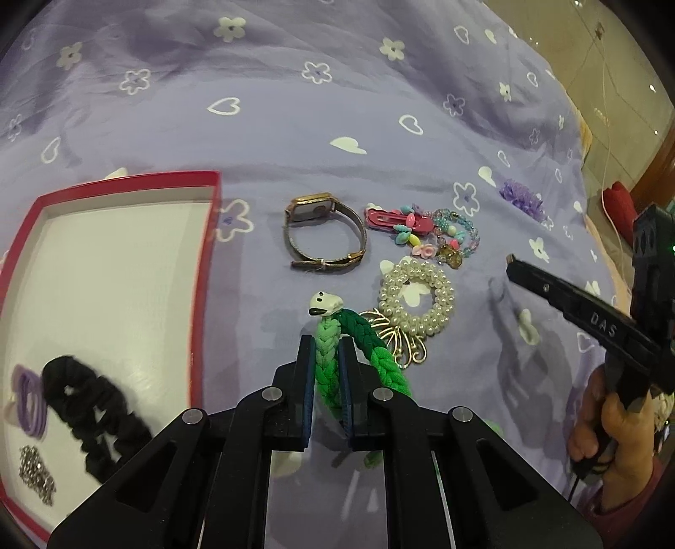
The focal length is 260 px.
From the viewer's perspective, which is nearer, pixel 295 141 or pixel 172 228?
pixel 172 228

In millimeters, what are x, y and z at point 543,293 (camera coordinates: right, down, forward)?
(164, 12, 145)

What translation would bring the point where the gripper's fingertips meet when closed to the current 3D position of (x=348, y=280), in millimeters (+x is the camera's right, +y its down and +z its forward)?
(16, -33, 48)

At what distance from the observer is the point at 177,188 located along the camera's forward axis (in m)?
0.174

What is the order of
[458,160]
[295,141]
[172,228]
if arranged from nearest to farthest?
1. [172,228]
2. [295,141]
3. [458,160]

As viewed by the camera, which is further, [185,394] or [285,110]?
[285,110]

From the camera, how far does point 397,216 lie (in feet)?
0.672

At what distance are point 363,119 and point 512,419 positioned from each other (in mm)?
346

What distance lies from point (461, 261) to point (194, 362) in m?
0.216

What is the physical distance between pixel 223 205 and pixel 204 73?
0.214 metres

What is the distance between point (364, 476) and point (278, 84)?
38.8cm

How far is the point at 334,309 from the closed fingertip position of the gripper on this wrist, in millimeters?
20

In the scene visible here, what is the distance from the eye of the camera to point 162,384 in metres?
0.117

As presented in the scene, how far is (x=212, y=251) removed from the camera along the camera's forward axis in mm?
169

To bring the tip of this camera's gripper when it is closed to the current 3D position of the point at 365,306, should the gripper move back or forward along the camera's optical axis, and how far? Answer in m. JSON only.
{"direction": "forward", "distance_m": 0.041}

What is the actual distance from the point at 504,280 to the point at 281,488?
25.3 cm

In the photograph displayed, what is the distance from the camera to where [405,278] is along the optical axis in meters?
0.181

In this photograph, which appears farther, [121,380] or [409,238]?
[409,238]

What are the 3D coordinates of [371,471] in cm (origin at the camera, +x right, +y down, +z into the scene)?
(2.5, 10.7, 11.4)

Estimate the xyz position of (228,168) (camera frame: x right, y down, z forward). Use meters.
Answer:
(-0.084, -0.095, 0.202)

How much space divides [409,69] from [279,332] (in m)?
0.429

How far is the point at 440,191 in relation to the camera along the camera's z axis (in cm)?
24.4

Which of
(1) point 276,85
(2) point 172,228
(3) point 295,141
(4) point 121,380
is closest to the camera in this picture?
(4) point 121,380

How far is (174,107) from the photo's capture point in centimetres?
20.9

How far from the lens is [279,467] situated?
0.107 meters

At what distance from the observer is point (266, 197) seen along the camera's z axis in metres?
0.200

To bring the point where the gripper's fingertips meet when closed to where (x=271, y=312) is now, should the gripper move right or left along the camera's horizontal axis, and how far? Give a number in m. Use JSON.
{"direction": "left", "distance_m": 0.033}
